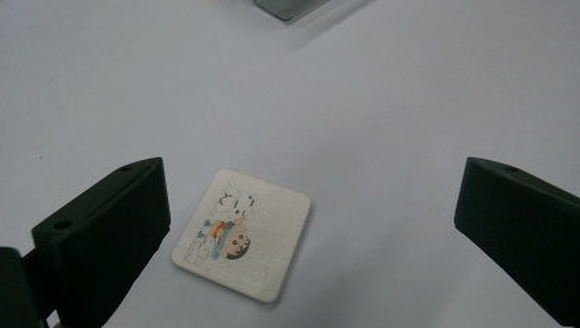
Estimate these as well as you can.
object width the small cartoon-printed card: 6 centimetres.
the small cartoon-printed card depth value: 15 centimetres.
